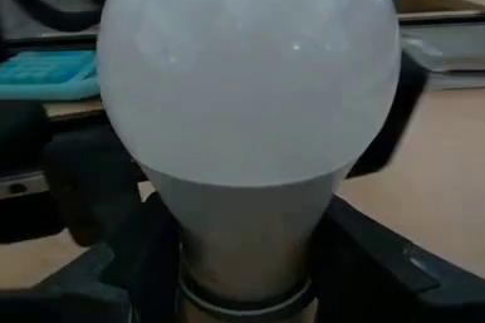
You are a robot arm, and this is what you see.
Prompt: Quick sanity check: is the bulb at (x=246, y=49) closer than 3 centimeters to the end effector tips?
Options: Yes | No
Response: No

